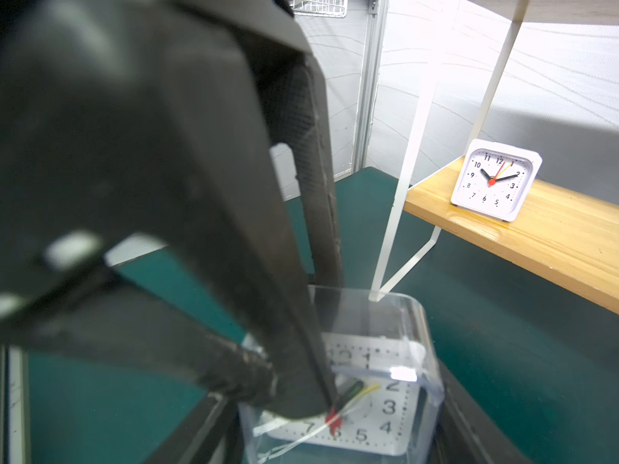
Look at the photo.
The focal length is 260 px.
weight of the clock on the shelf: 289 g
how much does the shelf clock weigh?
289 g
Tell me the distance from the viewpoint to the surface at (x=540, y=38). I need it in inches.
15.5 inches
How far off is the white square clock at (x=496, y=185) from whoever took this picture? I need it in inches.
9.0 inches
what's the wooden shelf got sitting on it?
a small white clock
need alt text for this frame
A dark gripper reaches over a clock face behind clear plastic, with a wooden shelf in the background.
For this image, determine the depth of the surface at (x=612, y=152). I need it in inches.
14.7 inches
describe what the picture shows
A close-up of black gripper fingers at a clear-fronted clock above a dark green surface, with another white clock on a wooden shelf to the right.
